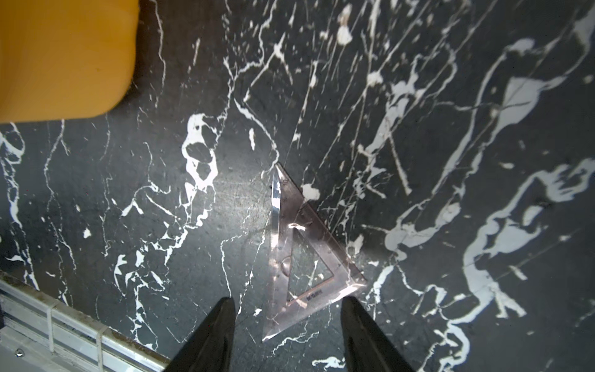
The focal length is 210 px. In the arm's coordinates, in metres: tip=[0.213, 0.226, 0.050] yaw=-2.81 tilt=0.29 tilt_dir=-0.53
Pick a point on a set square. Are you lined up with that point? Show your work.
Set square: at (279, 232)
Where the gripper would land: (302, 258)
Error right in the picture ≈ -0.015 m
Error up in the picture ≈ 0.016 m
Picture right, in the arm's axes = (cos(yaw), sin(yaw)) = (cos(-2.81), sin(-2.81)) = (-0.946, -0.326)
Picture up, in the arm's axes = (-sin(yaw), cos(yaw)) = (0.326, -0.946)
Move = error right × picture right + error up × picture up = -0.015 × (-0.946, -0.326) + 0.016 × (0.326, -0.946) = (0.019, -0.010) m
New position = tip + move = (0.213, 0.226) + (0.019, -0.010) = (0.232, 0.216) m
Distance to move = √(0.019² + (-0.010)²) = 0.021 m
Lined up (within 0.02 m)? 0.021 ≥ 0.02, so no
